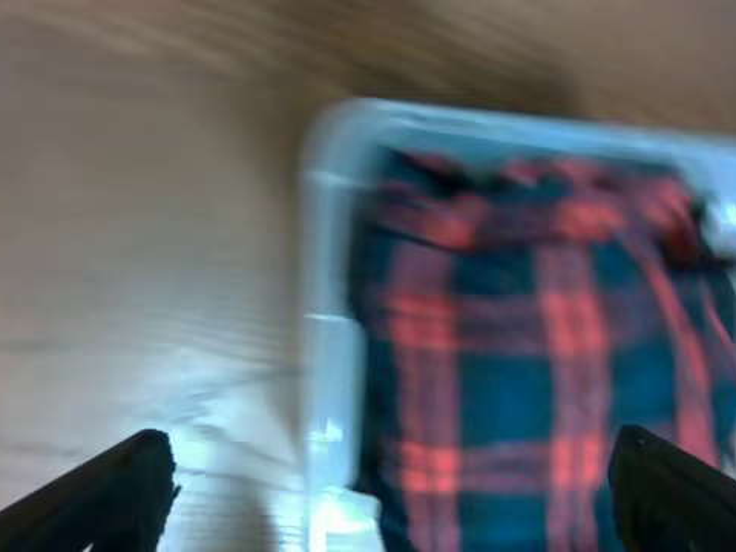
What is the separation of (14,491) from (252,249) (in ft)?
0.675

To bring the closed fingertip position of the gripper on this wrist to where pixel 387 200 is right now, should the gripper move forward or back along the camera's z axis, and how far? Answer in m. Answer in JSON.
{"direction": "forward", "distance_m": 0.149}

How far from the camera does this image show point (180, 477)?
1.072 ft

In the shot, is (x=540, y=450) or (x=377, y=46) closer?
(x=540, y=450)

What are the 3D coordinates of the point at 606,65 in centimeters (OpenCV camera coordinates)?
(18.2, -16.1, 37.3)

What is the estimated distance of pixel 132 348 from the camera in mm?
315

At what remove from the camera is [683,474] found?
0.072m

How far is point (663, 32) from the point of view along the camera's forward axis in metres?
0.382

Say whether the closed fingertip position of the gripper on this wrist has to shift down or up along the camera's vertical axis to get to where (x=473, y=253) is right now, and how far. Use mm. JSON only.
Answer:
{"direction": "up", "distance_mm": 45}

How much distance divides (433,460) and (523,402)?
52mm

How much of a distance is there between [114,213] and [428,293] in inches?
7.91

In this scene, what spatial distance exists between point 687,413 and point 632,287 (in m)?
0.079

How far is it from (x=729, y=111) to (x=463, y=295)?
33.4 cm

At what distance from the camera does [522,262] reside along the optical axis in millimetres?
237

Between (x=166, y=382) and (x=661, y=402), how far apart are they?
289mm

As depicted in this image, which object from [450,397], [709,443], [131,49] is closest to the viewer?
[450,397]

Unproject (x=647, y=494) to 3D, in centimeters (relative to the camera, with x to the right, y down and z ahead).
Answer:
(4.4, 3.4, 7.6)

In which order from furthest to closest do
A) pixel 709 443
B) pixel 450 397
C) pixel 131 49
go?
pixel 131 49, pixel 709 443, pixel 450 397

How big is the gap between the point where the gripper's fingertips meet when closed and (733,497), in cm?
5.7

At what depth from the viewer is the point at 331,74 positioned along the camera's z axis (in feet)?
1.080

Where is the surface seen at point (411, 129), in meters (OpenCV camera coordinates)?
(0.019, -0.065, 0.220)

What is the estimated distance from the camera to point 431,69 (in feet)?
1.127

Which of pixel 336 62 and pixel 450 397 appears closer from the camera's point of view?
pixel 450 397

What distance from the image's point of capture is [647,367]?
248mm

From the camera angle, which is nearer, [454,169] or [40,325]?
[454,169]

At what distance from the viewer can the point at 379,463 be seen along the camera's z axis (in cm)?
26.0

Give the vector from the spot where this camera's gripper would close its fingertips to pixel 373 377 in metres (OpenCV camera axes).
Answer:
(0.001, 0.018, 0.159)
